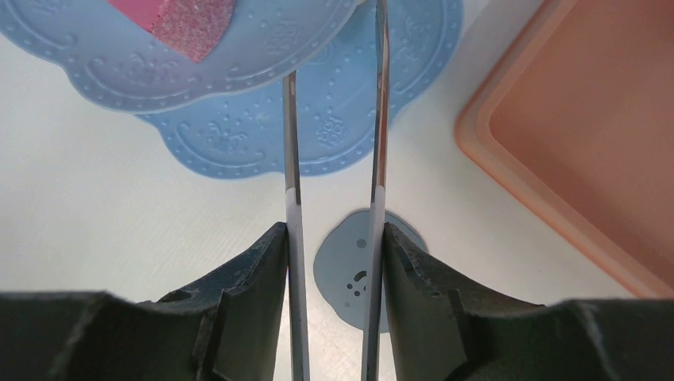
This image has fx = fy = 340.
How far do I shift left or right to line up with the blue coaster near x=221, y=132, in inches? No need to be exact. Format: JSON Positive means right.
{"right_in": -3}

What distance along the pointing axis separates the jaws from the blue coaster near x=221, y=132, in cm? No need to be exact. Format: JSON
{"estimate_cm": 11}

